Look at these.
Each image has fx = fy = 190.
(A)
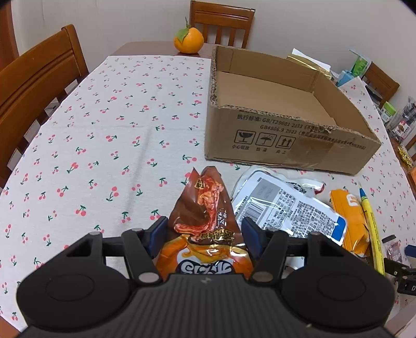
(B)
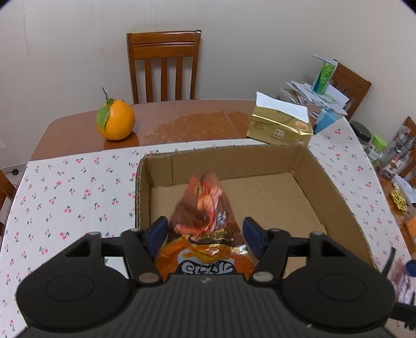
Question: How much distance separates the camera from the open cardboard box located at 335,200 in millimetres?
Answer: 218 millimetres.

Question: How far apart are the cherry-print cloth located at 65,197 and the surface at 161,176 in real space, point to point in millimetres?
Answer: 169 millimetres.

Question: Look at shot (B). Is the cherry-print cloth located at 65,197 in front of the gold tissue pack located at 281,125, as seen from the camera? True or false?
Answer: True.

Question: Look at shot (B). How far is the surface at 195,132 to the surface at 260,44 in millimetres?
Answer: 943 millimetres.

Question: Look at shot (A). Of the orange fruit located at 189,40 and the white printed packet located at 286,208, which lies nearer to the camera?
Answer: The white printed packet.

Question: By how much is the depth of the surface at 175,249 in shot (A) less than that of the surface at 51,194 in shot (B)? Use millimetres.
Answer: 114 millimetres.

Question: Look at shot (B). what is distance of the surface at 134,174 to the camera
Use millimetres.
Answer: 295 millimetres.

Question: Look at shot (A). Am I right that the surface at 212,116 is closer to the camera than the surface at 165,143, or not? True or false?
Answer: True.

